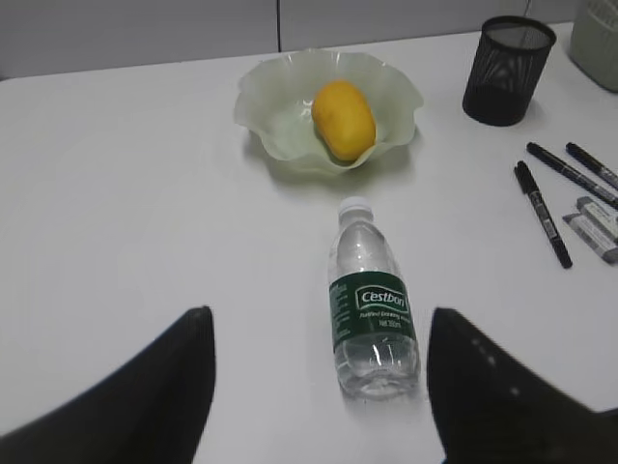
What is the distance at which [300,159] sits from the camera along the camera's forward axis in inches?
18.73

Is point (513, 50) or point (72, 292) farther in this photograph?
point (513, 50)

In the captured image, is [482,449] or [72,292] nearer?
[482,449]

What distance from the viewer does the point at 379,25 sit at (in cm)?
71.7

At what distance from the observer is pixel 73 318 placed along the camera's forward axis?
1.303 feet

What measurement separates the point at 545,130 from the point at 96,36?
1.918ft

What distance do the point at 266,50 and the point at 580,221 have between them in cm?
47.4

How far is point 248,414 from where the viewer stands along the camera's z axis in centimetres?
34.6

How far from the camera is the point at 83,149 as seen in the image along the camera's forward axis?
545mm

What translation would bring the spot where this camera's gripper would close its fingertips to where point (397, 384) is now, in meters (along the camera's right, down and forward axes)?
(0.060, 0.085, 0.221)

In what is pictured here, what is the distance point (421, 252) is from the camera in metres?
0.45

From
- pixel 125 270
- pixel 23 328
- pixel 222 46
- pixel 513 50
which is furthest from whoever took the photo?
pixel 222 46

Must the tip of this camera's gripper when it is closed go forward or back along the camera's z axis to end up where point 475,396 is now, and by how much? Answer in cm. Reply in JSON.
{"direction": "back", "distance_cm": 3.1}

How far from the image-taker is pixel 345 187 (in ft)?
1.67

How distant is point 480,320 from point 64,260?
37.2 centimetres

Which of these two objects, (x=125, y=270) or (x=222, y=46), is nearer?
(x=125, y=270)

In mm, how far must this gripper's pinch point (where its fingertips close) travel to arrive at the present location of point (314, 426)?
249

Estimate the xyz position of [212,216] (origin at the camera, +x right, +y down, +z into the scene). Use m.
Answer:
(-0.097, 0.001, 0.477)

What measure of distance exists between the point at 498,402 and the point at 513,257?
15.81 inches

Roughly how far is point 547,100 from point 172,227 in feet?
1.64

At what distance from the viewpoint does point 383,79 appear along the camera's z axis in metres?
0.56

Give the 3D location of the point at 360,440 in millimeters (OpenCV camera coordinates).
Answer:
(36, 158, 335)

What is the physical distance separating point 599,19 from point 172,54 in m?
0.57

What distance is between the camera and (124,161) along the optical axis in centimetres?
53.2

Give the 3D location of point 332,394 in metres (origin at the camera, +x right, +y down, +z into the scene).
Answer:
(0.018, 0.134, 0.356)

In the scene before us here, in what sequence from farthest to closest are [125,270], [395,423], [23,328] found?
[125,270]
[23,328]
[395,423]

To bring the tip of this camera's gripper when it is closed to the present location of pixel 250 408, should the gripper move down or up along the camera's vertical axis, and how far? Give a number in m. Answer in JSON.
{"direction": "down", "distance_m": 0.106}
